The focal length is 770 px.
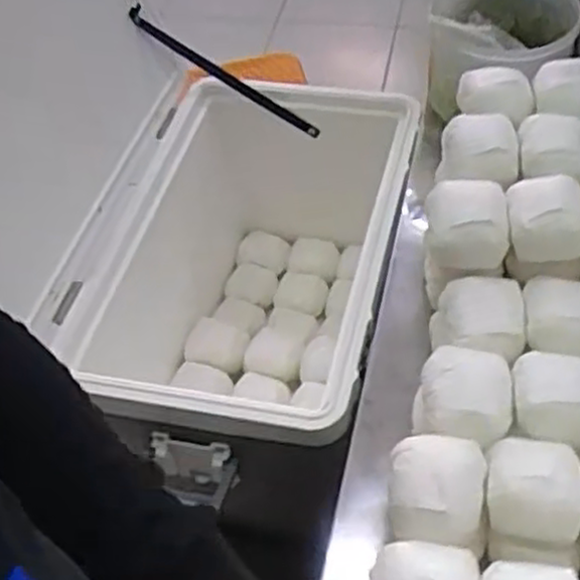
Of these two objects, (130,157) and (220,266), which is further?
(220,266)

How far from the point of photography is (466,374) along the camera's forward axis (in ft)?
1.987

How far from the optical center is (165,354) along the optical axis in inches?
44.48

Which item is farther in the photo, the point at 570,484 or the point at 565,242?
the point at 565,242

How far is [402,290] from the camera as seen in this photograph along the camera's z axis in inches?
31.29

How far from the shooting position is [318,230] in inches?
47.86

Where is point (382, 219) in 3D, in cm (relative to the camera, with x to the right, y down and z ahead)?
(11.2, -8.6, 92.7)

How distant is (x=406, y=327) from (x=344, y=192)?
1.392ft

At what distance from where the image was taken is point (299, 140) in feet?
3.614

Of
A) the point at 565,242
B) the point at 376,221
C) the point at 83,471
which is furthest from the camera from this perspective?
the point at 376,221

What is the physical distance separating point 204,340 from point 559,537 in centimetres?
62.4

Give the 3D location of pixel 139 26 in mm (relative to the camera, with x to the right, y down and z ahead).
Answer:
(-192, -338, 1014)

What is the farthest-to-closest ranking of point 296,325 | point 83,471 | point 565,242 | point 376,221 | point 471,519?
point 296,325, point 376,221, point 565,242, point 471,519, point 83,471

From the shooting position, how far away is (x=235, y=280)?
120.8 cm

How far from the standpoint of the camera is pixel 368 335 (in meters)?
0.789

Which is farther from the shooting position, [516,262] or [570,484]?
[516,262]

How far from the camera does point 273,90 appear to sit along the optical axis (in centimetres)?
106.6

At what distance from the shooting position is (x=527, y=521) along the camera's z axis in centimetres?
54.6

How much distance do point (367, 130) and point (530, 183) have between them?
40.5cm

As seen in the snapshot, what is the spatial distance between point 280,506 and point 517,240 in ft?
1.595

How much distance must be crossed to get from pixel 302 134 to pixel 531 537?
2.275 ft

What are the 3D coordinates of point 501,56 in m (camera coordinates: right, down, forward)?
(0.228, -0.251, 0.817)

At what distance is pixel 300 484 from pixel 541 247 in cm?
44.6
